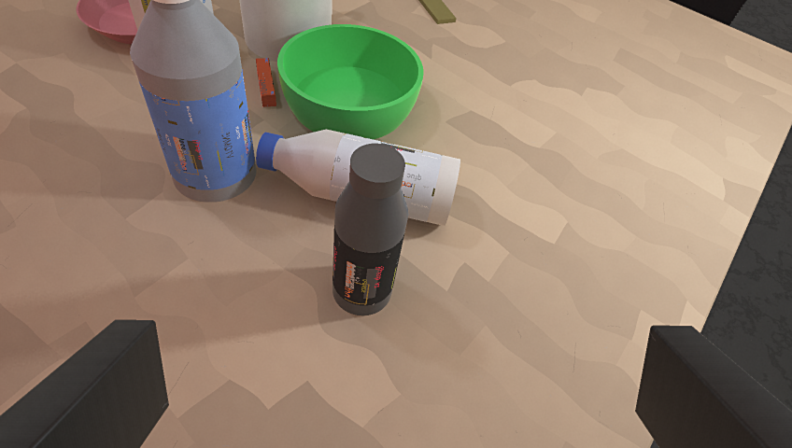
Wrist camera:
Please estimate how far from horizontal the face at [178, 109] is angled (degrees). approximately 90°
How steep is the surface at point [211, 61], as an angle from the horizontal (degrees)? approximately 58°
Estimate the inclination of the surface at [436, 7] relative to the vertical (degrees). approximately 89°
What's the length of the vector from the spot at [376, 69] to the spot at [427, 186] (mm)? approximately 213 mm
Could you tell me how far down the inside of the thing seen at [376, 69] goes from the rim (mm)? approximately 41 mm
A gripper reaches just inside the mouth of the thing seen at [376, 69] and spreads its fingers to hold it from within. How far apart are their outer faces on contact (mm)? approximately 128 mm
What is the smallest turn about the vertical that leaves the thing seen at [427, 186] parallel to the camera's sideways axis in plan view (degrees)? approximately 11°
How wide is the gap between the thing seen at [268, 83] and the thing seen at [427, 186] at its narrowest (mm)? approximately 77 mm
